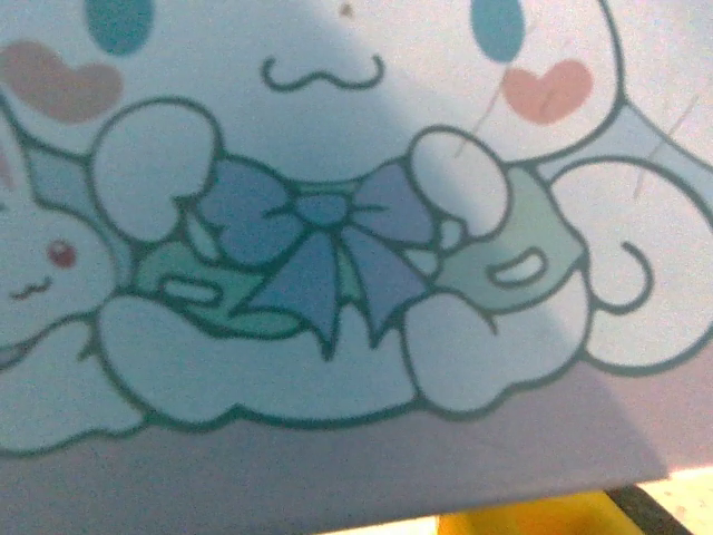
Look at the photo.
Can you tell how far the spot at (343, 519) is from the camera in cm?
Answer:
About 4.1 cm.
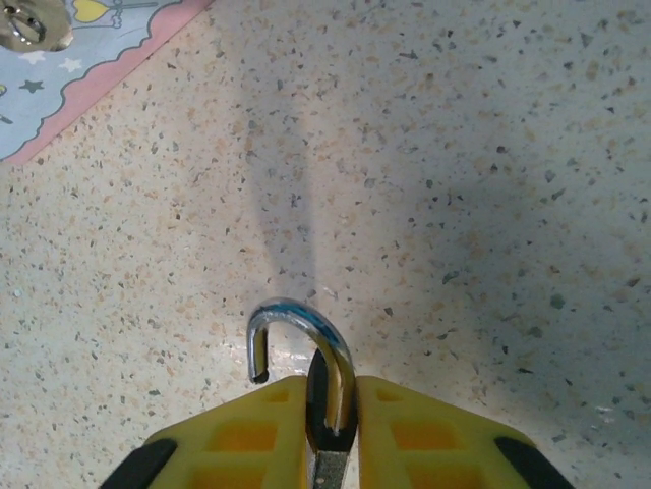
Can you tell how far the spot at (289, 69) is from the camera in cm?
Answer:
About 12.8 cm.
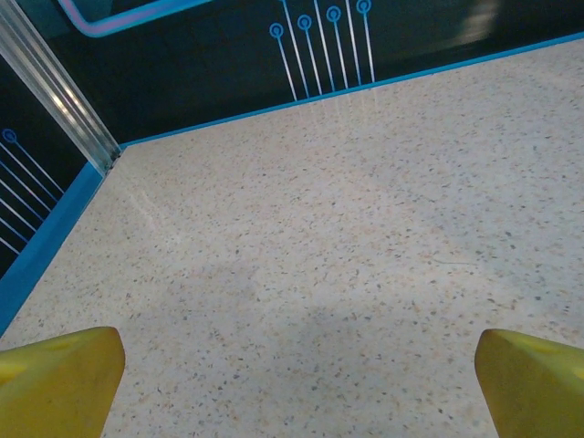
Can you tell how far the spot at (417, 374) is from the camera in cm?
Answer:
About 20.1 cm.
